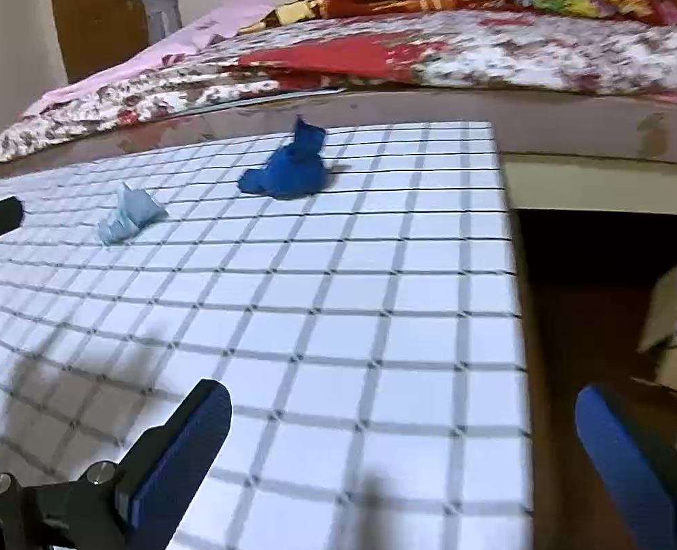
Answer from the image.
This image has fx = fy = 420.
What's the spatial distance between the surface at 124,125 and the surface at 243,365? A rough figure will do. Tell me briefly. The surface at 124,125 and the surface at 243,365 sit about 64 cm from each other.
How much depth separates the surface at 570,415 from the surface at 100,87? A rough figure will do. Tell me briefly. The range offset of the surface at 100,87 beyond the surface at 570,415 is 12 cm.
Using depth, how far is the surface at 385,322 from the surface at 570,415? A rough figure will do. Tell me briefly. Going straight from the surface at 385,322 to the surface at 570,415 covers 54 cm.
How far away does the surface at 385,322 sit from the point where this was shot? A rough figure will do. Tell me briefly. Looking through the camera, the surface at 385,322 is about 25 cm away.
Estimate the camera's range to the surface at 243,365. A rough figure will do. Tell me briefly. The z-distance from the camera to the surface at 243,365 is 24 cm.
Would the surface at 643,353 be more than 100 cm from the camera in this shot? no
